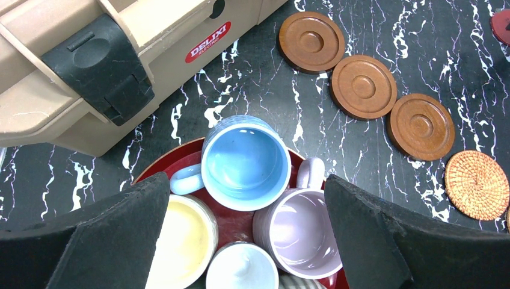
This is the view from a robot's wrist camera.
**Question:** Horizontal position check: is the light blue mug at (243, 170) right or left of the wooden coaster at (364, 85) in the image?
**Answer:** Left.

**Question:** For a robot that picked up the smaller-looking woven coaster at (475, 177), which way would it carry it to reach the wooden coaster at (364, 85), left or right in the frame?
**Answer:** Left.

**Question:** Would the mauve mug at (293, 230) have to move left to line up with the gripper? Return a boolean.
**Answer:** True

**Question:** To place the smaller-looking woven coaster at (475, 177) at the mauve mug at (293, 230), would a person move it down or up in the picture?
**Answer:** Down.

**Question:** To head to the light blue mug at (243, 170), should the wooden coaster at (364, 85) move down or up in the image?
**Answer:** Down.

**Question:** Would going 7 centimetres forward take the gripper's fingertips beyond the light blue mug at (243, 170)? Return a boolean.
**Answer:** False

